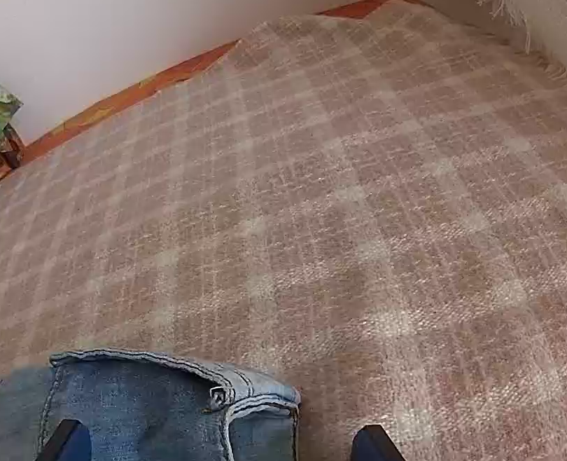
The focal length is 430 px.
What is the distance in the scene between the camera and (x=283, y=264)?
7.65 inches

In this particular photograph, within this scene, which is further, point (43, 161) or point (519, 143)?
point (43, 161)

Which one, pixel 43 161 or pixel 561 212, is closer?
pixel 561 212

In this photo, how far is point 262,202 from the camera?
23.1cm

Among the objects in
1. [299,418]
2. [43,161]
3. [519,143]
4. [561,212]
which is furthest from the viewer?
[43,161]

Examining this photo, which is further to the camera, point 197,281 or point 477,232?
point 197,281

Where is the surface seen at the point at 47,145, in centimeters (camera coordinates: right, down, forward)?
(-27.5, -11.3, 45.9)

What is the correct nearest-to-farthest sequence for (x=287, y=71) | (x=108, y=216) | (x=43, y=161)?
(x=108, y=216) → (x=287, y=71) → (x=43, y=161)

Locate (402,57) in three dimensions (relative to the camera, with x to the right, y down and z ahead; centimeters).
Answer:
(9.1, -13.0, 29.7)

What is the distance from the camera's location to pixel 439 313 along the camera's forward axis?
15.3 cm

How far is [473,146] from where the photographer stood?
211 millimetres

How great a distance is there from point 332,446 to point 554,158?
175 mm

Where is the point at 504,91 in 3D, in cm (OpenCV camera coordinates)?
(14.0, -9.2, 23.8)

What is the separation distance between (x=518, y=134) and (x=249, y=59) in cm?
24.6

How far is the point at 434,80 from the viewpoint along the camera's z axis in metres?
0.265

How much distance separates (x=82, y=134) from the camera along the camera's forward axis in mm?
415

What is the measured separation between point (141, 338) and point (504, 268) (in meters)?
0.163

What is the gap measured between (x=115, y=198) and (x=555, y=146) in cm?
28.0

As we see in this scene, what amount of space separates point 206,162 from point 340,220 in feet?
0.379

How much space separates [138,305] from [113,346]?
0.083 feet

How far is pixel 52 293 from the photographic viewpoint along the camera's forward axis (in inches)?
9.42

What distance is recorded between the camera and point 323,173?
0.231 meters

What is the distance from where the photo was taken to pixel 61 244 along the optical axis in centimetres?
27.8
